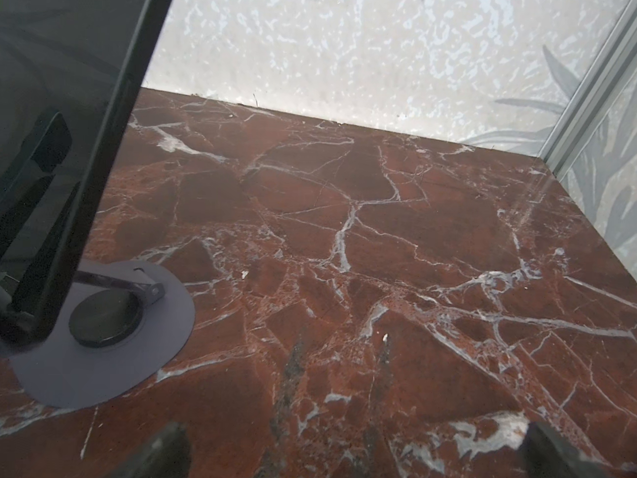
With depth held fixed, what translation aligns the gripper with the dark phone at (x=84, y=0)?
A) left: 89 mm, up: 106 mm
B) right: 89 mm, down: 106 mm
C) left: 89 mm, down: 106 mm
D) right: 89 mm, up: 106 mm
A
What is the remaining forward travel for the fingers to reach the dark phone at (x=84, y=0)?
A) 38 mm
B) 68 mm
B
